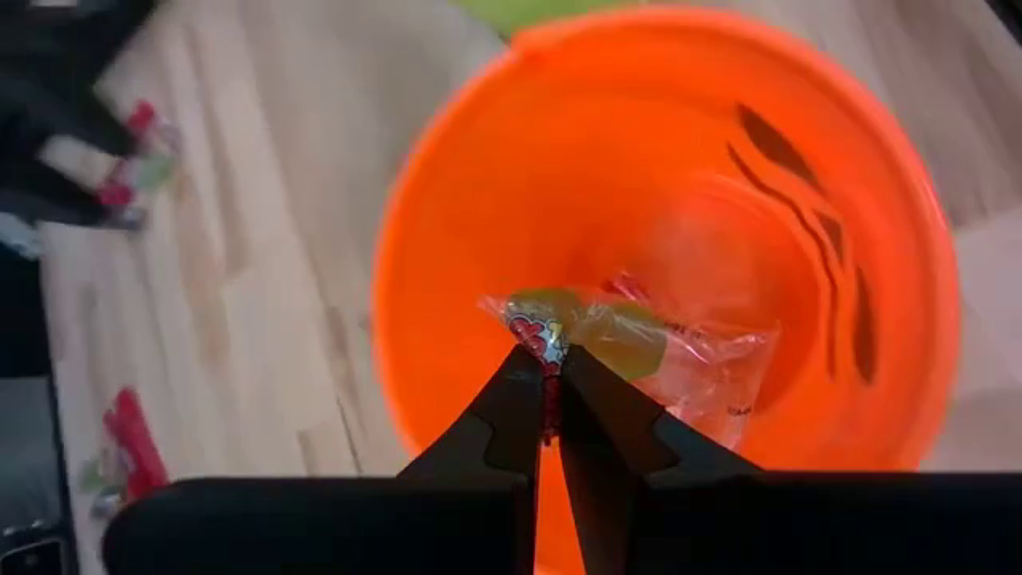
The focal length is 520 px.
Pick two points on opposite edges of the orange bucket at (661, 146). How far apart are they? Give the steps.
Actual span ≈ 13.9 cm
Opposite edges: (385, 222), (950, 249)
Span in pixels = √((950 − 385)² + (249 − 222)²) = 566 px
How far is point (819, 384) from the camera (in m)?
0.18
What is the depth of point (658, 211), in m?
0.23
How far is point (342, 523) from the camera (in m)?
0.03
